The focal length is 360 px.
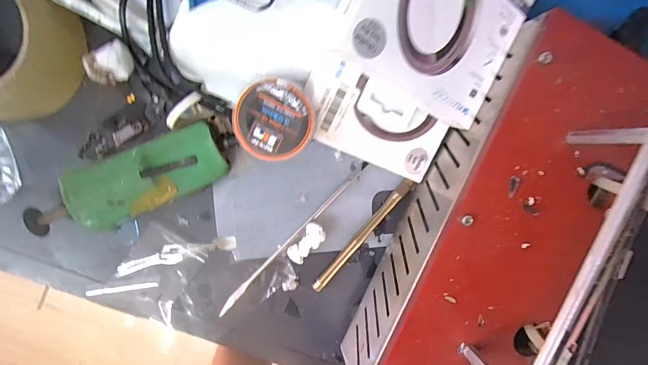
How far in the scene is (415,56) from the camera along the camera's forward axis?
0.677ft

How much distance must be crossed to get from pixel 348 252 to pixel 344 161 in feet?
0.230

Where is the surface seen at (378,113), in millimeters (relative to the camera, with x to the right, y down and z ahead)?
(35, -44, 231)

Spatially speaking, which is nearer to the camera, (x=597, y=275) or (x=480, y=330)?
(x=597, y=275)

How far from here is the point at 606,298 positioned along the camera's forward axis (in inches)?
6.11

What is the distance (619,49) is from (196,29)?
245 millimetres

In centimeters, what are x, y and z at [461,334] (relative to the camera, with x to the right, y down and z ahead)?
(8.3, 9.1, 21.7)

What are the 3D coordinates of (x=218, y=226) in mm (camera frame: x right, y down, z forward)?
(-76, 32, 261)

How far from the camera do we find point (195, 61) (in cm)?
21.1

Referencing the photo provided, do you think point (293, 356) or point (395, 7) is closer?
point (395, 7)

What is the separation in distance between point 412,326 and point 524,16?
0.203 meters

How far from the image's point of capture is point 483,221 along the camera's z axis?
8.29 inches

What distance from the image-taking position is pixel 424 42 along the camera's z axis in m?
0.205

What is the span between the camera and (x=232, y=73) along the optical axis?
217 mm

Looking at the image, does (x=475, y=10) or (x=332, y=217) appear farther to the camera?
(x=332, y=217)

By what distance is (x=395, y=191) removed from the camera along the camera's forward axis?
0.279 metres

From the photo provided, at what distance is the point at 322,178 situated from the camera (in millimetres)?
270

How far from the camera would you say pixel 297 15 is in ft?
0.726

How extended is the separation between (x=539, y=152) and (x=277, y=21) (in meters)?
0.173

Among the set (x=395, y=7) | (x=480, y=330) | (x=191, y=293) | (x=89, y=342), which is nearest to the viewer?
(x=395, y=7)

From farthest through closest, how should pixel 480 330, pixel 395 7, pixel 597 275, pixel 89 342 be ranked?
1. pixel 89 342
2. pixel 480 330
3. pixel 395 7
4. pixel 597 275

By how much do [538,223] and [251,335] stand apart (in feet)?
0.731

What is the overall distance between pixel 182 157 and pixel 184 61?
0.195ft
